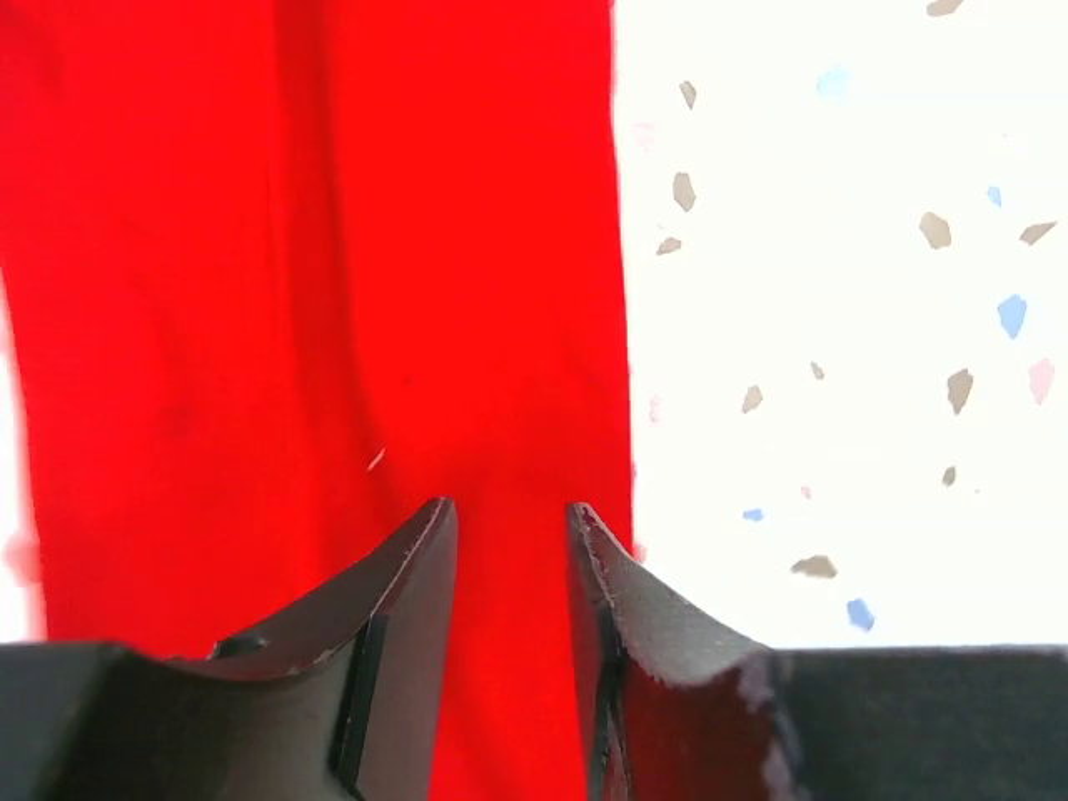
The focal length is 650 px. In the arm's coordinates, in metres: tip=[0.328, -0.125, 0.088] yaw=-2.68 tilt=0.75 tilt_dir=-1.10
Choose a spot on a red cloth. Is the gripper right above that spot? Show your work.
Red cloth: at (309, 232)
Going straight down, the gripper lands at: (518, 457)
Gap right in the image ~ -0.069 m
Gap up in the image ~ 0.075 m
Image right, in the arm's axes = (cos(yaw), sin(yaw)) = (cos(-2.68), sin(-2.68)) = (-0.895, -0.445)
Image up, in the arm's axes = (-sin(yaw), cos(yaw)) = (0.445, -0.895)
Move = gap right * image right + gap up * image up = -0.069 * (-0.895, -0.445) + 0.075 * (0.445, -0.895) = (0.095, -0.036) m
New position = tip + move = (0.328, -0.125) + (0.095, -0.036) = (0.423, -0.161) m
Length of the move = sqrt(0.095**2 + (-0.036)**2) = 0.102 m
Lined up (within 0.02 m)? 0.102 >= 0.02, so no
